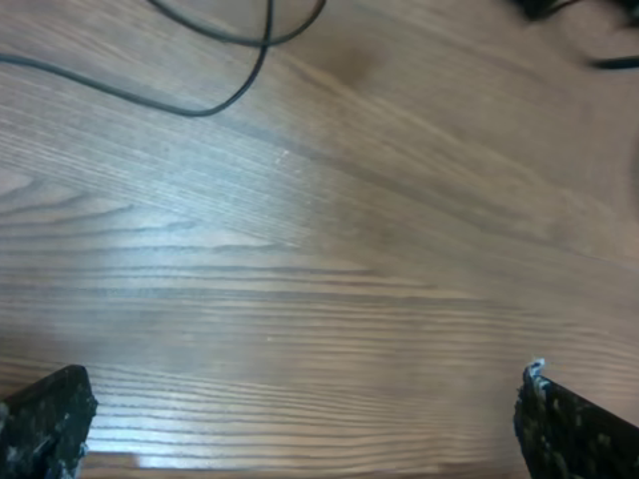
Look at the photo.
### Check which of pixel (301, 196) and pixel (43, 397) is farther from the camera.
pixel (301, 196)

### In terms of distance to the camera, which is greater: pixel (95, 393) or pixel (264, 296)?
pixel (264, 296)

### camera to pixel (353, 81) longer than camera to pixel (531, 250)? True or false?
false

